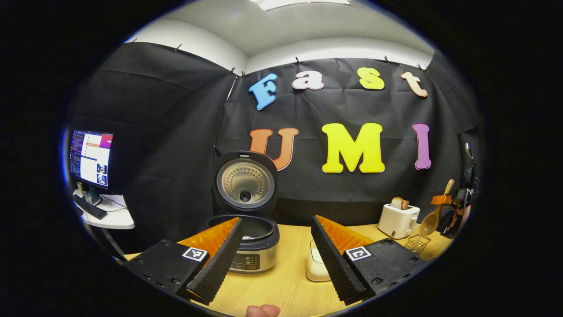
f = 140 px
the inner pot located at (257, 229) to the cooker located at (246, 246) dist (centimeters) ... 17
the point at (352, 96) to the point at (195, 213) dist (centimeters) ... 130
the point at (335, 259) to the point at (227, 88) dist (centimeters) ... 134
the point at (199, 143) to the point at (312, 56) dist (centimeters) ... 121
